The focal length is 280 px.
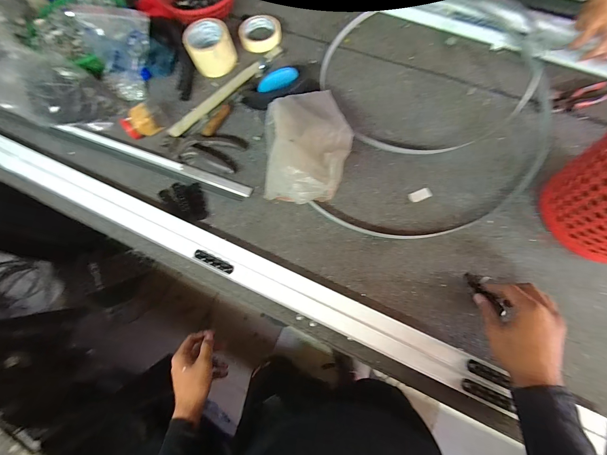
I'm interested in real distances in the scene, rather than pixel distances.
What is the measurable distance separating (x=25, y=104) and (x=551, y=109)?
1076 mm

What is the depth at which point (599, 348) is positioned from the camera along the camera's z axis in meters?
0.47

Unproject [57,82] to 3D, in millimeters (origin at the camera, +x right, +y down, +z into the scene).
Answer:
(-513, -303, 579)

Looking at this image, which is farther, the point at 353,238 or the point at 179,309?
the point at 179,309

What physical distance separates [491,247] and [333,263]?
0.29 metres

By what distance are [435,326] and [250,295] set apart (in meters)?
0.32

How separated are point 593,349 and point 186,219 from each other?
29.58 inches

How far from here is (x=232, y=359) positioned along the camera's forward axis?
5.053 ft

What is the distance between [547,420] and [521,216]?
34.0 centimetres

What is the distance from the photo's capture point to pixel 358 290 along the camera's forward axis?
0.50 meters

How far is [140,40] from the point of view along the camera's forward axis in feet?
2.07

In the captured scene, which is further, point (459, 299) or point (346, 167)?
point (346, 167)

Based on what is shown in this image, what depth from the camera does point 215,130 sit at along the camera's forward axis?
627 mm

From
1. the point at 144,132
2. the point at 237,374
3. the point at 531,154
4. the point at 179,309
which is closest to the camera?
the point at 531,154

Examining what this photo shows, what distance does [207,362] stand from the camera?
20.66 inches

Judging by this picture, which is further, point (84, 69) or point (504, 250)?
point (84, 69)

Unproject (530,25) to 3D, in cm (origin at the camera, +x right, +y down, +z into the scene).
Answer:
(48.7, -43.4, 60.5)

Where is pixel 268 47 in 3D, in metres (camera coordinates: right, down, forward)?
(-0.088, -0.444, 0.690)

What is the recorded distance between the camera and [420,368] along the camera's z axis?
0.46 meters

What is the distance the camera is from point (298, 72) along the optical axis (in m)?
0.60

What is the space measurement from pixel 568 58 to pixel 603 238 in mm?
418

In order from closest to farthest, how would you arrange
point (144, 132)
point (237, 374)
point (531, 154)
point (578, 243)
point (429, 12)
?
point (578, 243) → point (531, 154) → point (144, 132) → point (429, 12) → point (237, 374)

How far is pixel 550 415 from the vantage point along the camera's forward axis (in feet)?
1.12
